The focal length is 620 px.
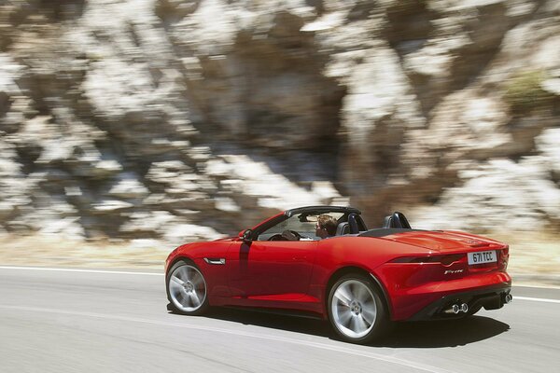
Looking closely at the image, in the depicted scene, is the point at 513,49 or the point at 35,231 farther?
the point at 35,231

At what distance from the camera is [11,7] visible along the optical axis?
659 inches

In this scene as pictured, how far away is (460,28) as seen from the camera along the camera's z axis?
11.9 metres

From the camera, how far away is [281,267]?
18.8 ft

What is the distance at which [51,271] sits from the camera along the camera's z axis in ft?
35.7

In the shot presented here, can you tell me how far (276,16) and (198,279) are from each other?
26.0ft

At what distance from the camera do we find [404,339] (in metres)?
5.23

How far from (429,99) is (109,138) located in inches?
307

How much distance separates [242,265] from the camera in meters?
6.14

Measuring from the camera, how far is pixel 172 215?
1412 centimetres

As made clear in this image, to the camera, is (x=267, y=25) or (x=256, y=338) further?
(x=267, y=25)

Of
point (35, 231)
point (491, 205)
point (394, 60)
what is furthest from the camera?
point (35, 231)

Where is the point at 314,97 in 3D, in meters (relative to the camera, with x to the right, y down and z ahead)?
(0.74, -1.94, 13.39)

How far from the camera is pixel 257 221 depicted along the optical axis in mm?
13203

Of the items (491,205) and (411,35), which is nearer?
(491,205)

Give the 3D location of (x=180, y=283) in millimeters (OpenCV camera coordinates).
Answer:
(-1104, 1083, 6832)

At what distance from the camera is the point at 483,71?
38.8 ft

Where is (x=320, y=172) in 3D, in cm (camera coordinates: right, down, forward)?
(89, -32, 1353)

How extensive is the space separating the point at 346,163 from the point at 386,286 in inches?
312

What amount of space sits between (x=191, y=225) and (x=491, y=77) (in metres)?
7.04

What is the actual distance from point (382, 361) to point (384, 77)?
335 inches

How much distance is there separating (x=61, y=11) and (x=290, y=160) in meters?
7.83

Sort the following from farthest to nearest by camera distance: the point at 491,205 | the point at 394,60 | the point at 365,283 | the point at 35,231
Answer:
1. the point at 35,231
2. the point at 394,60
3. the point at 491,205
4. the point at 365,283
